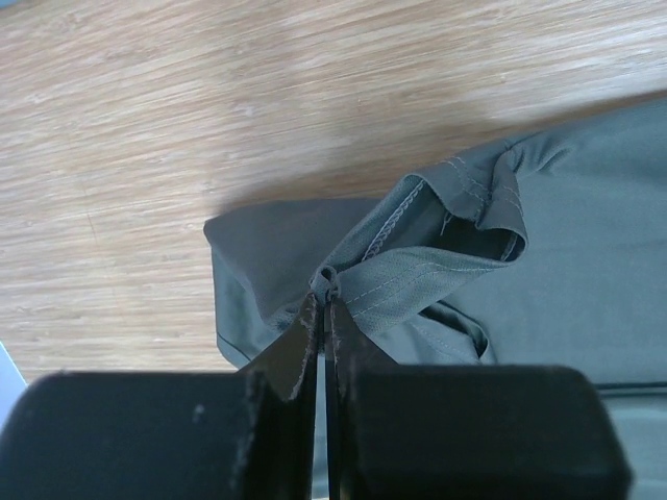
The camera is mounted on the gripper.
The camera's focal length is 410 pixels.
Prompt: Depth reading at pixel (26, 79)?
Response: 27.6 centimeters

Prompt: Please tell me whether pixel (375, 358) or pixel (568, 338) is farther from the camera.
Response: pixel (568, 338)

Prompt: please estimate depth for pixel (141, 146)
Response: 27.5 centimeters

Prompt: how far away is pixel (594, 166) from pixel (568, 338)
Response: 10.7 centimeters

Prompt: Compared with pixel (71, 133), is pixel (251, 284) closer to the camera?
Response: yes

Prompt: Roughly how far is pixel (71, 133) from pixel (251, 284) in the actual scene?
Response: 17.7 centimeters

